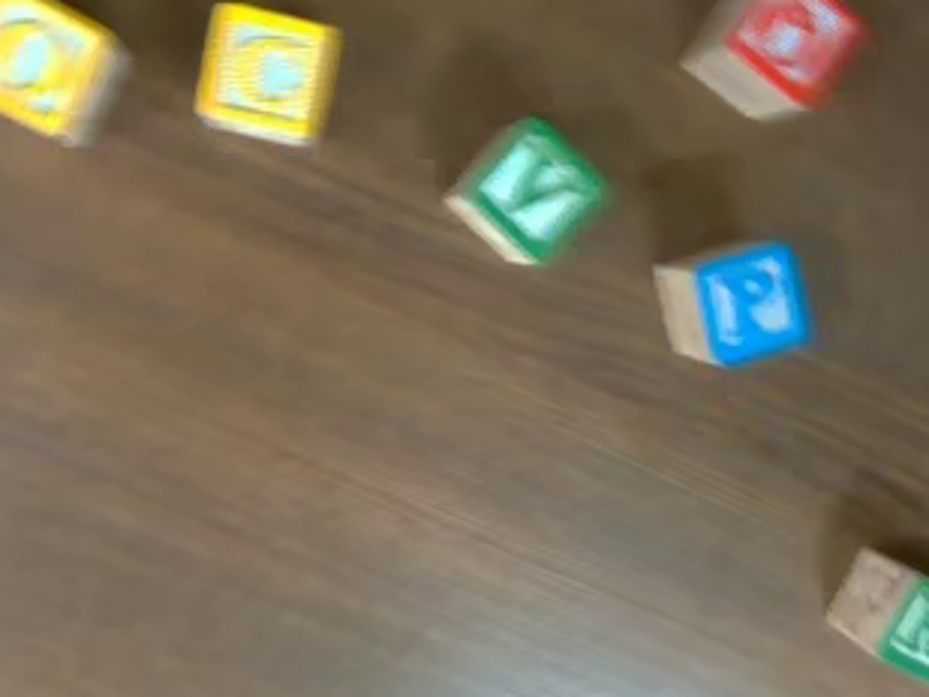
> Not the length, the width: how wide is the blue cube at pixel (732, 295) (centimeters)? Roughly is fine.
roughly 4 centimeters
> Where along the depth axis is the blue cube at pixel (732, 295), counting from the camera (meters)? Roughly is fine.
Maybe 0.29 meters.
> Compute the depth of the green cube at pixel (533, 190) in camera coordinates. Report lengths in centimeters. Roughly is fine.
It's 28 centimeters away.
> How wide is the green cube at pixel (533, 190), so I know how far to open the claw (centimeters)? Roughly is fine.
I'd estimate 3 centimeters.
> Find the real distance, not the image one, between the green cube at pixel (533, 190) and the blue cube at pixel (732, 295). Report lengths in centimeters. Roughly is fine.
Roughly 7 centimeters.
